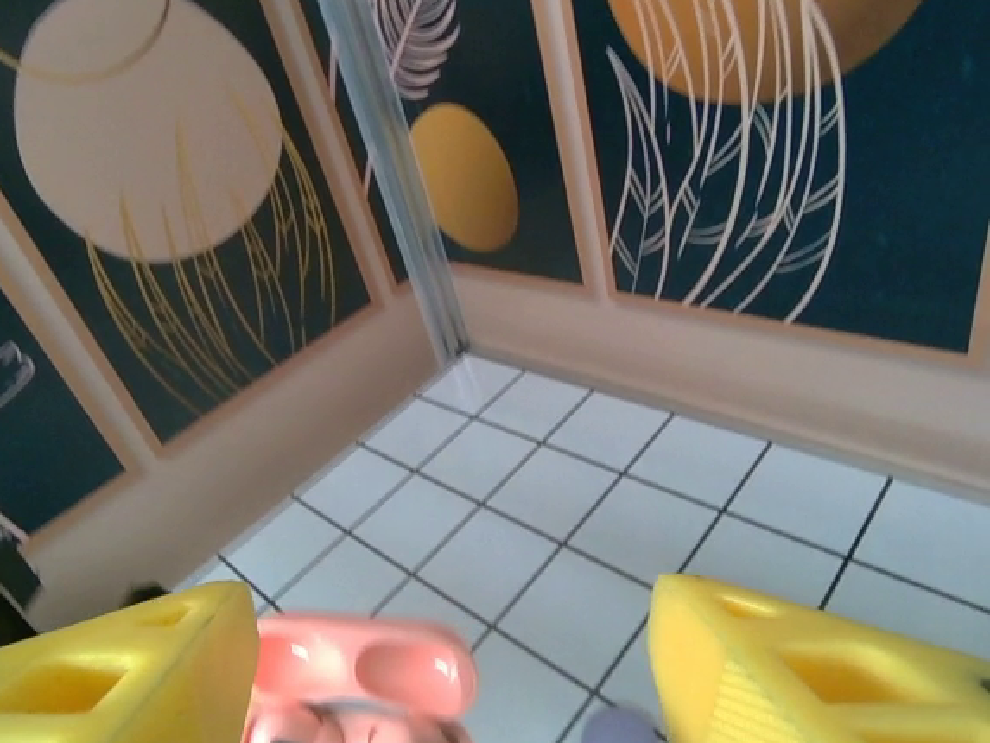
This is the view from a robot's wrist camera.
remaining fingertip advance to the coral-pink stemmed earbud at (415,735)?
Approximately 3.0 cm.

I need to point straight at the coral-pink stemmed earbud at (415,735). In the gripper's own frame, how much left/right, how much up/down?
Left 0.7 cm / down 6.9 cm.

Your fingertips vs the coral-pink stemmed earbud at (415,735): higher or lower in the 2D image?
Higher.

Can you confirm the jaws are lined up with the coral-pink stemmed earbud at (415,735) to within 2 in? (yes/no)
No.

